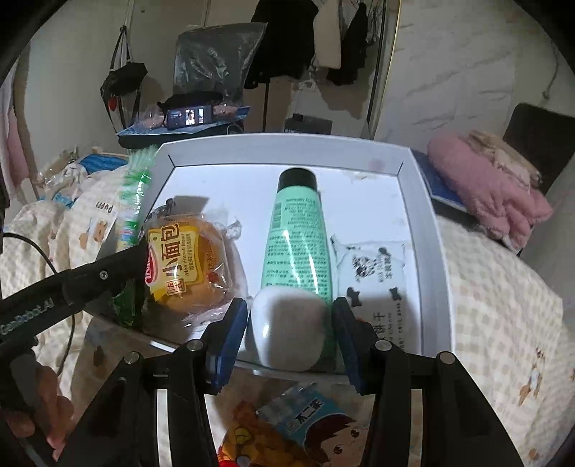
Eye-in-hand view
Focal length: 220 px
What's the camera depth reading for the spot at x=183, y=84 in millimetres? Use a full sentence.
Answer:
The spot at x=183, y=84 lies at roughly 783 mm from the camera.
Give me the range from the camera to the spot at x=274, y=425. Give it in millimetres. Use a full sentence.
Answer:
From the look of it, the spot at x=274, y=425 is 98 mm from the camera.
What's the distance between the spot at x=183, y=84 and the spot at x=362, y=110 in millimetres? Use a full sentence.
Answer:
distance from the spot at x=183, y=84 to the spot at x=362, y=110 is roughly 1153 mm
So how far away from us is the spot at x=252, y=69 in this picture in millimetres? Use a full sentence.
Answer:
Along the camera's viewing axis, the spot at x=252, y=69 is 963 mm out.
closer to camera: the spot at x=308, y=401 or the spot at x=309, y=273? Use a full sentence.
Answer:
Comparing how far the spot at x=308, y=401 and the spot at x=309, y=273 are from the camera, the nearer is the spot at x=308, y=401.
Say the depth of the spot at x=321, y=137. Give it in millimetres. Use a full sentence.
Answer:
From the look of it, the spot at x=321, y=137 is 188 mm from the camera.
Are the camera and the spot at x=362, y=110 less than 3000 mm apart?
Answer:
yep
